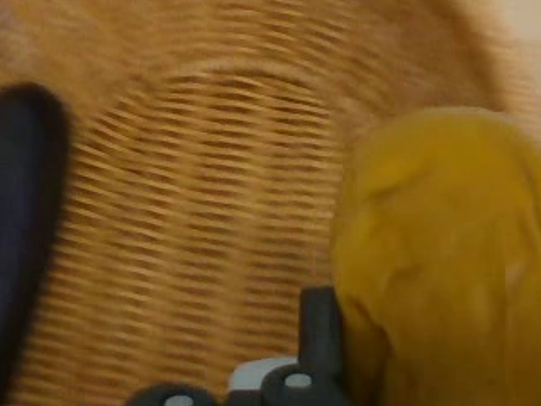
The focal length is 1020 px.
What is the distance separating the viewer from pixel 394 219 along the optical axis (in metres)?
0.18

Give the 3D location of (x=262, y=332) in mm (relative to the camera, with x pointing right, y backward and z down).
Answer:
(-3, -371, 47)

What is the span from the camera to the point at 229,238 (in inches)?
15.26

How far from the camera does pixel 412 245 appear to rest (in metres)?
0.17

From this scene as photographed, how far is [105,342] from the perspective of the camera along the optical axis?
15.15 inches

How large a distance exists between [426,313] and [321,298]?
0.074 ft

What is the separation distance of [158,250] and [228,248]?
1.10 inches

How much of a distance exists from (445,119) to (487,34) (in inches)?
5.81

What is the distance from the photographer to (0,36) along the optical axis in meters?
0.41

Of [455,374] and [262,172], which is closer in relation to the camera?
[455,374]

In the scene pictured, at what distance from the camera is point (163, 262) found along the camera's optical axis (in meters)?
0.39

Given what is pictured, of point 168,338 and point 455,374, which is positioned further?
point 168,338

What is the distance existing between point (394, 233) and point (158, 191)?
237 mm

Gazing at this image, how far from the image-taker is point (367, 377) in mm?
174

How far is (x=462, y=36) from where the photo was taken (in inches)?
13.45

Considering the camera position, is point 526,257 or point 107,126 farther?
point 107,126

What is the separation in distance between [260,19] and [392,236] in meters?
0.25

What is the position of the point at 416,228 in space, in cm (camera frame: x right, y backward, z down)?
(2.5, -17.5, 0.4)

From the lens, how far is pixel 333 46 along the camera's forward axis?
0.40m

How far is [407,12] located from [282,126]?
0.219ft

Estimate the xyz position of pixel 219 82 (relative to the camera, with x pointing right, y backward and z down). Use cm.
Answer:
(-2.1, -41.5, -4.9)
